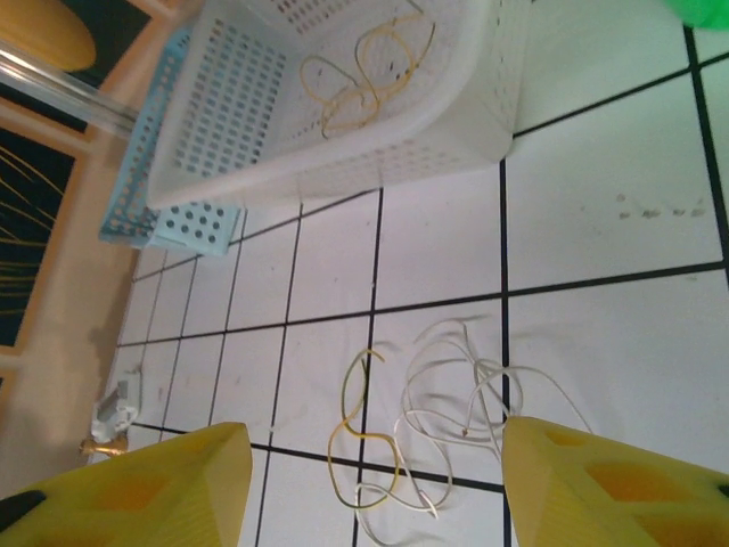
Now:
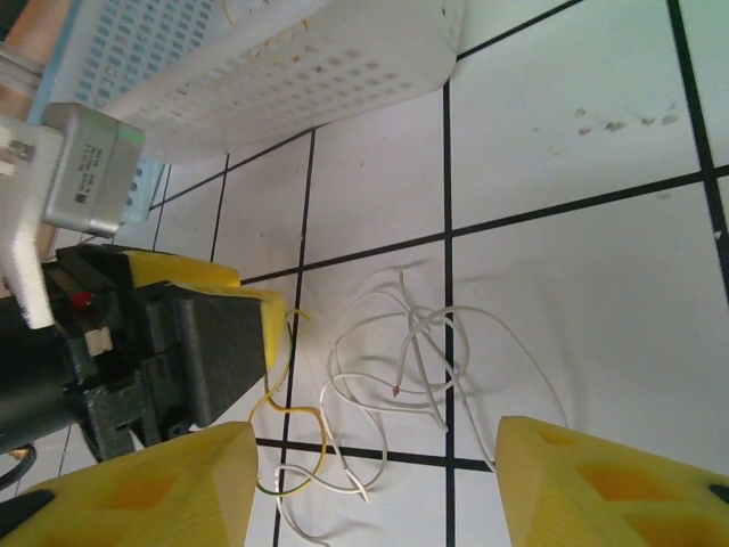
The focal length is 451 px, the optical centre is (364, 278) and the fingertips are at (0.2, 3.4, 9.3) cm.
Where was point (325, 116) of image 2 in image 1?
[393, 181]
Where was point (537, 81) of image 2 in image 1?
[584, 166]
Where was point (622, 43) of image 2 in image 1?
[658, 140]
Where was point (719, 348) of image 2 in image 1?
out of view
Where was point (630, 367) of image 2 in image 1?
[663, 421]
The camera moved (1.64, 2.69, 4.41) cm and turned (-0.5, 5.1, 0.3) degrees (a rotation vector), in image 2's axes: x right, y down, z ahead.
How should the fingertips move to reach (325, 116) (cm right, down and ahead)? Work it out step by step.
Match in image 1: (393, 181)
Lens distortion: small
Corrected for the turn = (393, 181) rotated by (0.5, -5.1, -0.3) degrees = (352, 177)
Disparity in y = 177 - 116 = 61 px
Pixels from centre = 177 - 278 = -101 px
Depth = (focal length * move down - pixels from centre * move ahead) / disparity = (451 * 2.69 - (-101) * 4.41) / 61 = (1213.19 - (-445.41)) / 61 = 1658.6 / 61 = 27.2 cm
Right of the camera = (x - centre x) * depth / focal length = (325 - 364) * 27.2 / 451 = -2.4 cm
Down from the camera = (y - centre y) * depth / focal length = (116 - 278) * 27.2 / 451 = -9.8 cm
From the fingertips = (right, down, depth) - fingertips = (-2.4, -9.8, 27.2) - (0.2, 3.4, 9.3) = (-2.6, -13.2, 17.9) cm
Between the fingers? no
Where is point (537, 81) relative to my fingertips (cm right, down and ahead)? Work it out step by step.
Match in image 1: (584, 166)
Lens distortion: small
Corrected for the turn = (584, 166) rotated by (0.5, -5.1, -0.3) degrees = (536, 165)
Disparity in y = 165 - 81 = 84 px
Pixels from centre = 165 - 278 = -113 px
Depth = (focal length * move down - pixels from centre * move ahead) / disparity = (451 * 2.69 - (-113) * 4.41) / 84 = (1213.19 - (-498.33)) / 84 = 1711.52 / 84 = 20.4 cm
Right of the camera = (x - centre x) * depth / focal length = (537 - 364) * 20.4 / 451 = 7.8 cm
Down from the camera = (y - centre y) * depth / focal length = (81 - 278) * 20.4 / 451 = -8.9 cm
From the fingertips = (right, down, depth) - fingertips = (7.8, -8.9, 20.4) - (0.2, 3.4, 9.3) = (7.6, -12.3, 11.1) cm
Between the fingers? no
